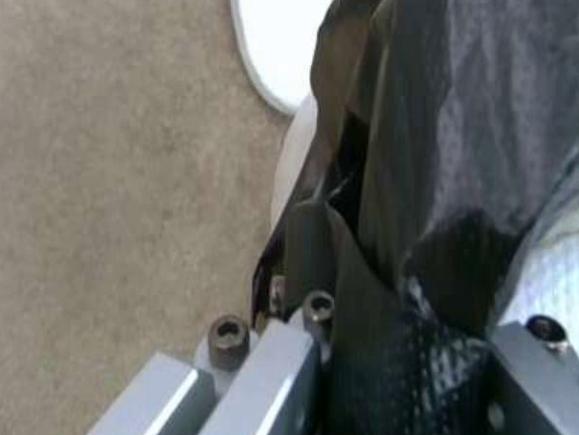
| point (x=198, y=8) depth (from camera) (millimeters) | 381 |
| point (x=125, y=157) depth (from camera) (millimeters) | 347 |
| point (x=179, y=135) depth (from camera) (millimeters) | 366 |
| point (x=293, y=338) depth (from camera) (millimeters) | 88 |
